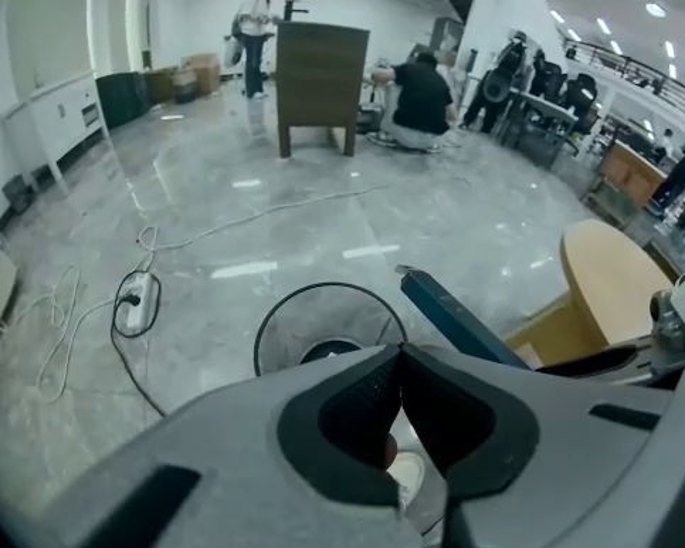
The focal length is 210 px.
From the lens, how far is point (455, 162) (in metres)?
1.36

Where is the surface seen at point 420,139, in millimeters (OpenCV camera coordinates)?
(515, -937, 1246)

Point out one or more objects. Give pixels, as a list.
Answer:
- round black wire trash bin [325, 348]

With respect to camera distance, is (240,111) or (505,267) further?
(240,111)

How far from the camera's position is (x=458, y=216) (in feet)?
3.10

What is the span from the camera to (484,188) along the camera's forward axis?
3.805 feet

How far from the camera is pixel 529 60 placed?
74.39 inches

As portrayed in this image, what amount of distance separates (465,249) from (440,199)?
1.224 feet

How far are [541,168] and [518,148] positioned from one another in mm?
563

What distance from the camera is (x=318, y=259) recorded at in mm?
755

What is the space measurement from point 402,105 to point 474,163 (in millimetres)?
814

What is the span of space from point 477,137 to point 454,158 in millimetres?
1225

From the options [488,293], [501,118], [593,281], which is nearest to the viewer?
[593,281]

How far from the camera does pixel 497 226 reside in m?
0.92

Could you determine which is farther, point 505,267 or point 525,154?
point 525,154

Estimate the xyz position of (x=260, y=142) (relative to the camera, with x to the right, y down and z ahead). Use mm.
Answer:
(-606, -869, 1319)

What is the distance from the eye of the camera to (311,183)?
1032 mm

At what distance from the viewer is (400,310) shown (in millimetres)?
645
